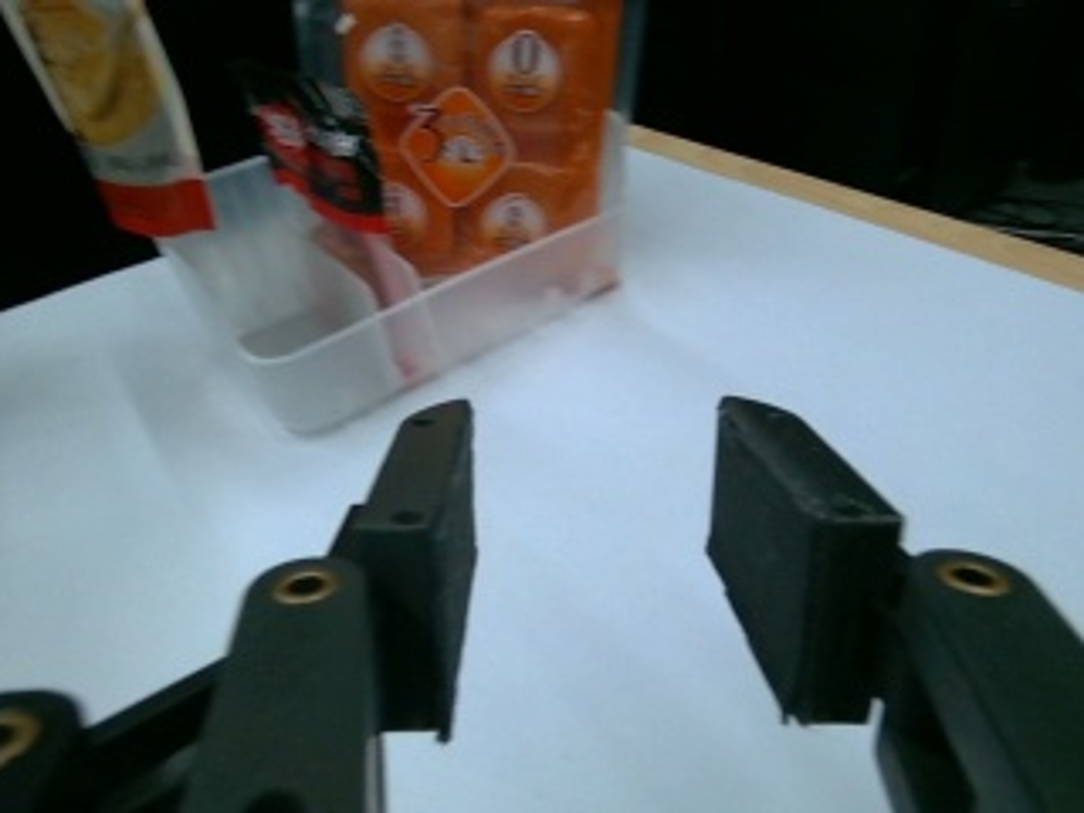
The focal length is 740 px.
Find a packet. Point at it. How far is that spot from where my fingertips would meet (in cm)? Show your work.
Where the fingertips would meet: at (592, 449), depth ≈ 11.2 cm
Packet: at (89, 42), depth ≈ 25.5 cm
Ahead = object depth − fingertip depth = 25.5 − 11.2 = 14.3 cm
Right of the fingertips ≈ -16.4 cm
Down from the fingertips ≈ -13.4 cm
Straight-line distance = √(ahead² + right² + down²) = √(14.3² + (-16.4)² + (-13.4)²) = 25.6 cm
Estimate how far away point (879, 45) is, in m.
1.445
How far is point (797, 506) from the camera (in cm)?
7.5
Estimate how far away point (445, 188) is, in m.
0.406
